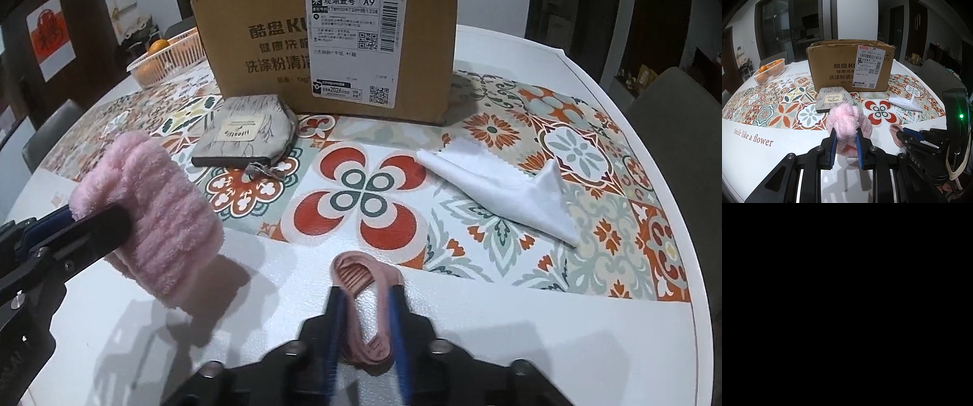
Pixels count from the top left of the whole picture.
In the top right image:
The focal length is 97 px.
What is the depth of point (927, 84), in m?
0.404
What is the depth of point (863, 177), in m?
0.132
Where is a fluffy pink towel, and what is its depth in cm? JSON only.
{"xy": [848, 123], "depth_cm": 9.7}
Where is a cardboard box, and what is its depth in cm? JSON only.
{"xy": [850, 67], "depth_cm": 24.2}
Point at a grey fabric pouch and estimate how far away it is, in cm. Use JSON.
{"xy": [832, 99], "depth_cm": 25.4}
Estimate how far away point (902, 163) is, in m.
0.052
